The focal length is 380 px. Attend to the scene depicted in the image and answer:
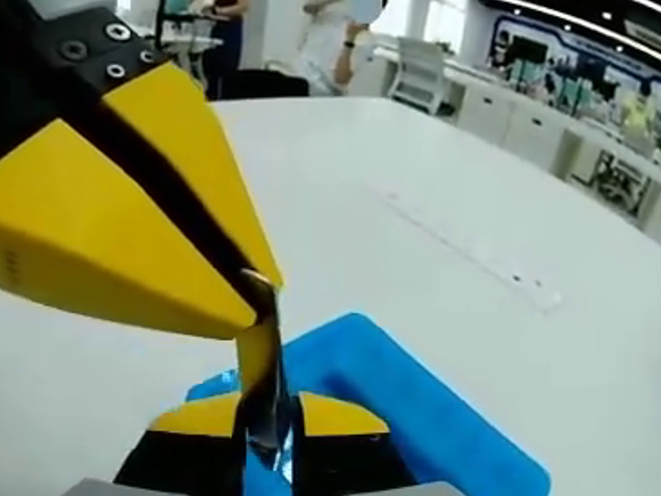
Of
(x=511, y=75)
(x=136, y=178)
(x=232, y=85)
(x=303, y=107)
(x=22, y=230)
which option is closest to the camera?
(x=22, y=230)

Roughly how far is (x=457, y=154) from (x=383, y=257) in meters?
0.475

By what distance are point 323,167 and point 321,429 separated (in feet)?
1.642

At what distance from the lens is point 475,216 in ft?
1.738

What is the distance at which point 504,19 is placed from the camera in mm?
5023

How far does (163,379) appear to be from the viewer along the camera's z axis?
22.3cm

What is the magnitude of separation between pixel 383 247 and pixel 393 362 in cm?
20.3

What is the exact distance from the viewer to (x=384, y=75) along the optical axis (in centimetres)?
280.4

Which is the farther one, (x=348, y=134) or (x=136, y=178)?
(x=348, y=134)

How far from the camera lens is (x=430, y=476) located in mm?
201

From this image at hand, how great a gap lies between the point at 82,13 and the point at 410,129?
2.816ft

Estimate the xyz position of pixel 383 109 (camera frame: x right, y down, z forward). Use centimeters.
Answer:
(14.9, -36.5, 97.3)

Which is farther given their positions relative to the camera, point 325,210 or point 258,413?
point 325,210

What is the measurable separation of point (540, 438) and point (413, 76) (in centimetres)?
286.9

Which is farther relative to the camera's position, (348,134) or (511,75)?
(511,75)

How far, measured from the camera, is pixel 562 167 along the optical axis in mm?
2386

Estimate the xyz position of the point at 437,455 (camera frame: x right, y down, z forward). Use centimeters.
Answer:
(6.9, 12.7, 20.5)

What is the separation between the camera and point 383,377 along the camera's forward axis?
230mm

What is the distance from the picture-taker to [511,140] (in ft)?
7.614

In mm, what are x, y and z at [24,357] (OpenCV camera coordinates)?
(-203, 84, 193)

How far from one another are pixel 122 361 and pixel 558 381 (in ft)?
1.173

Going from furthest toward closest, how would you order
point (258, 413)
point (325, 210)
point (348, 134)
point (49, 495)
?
1. point (348, 134)
2. point (325, 210)
3. point (49, 495)
4. point (258, 413)

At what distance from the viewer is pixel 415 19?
4.887 meters
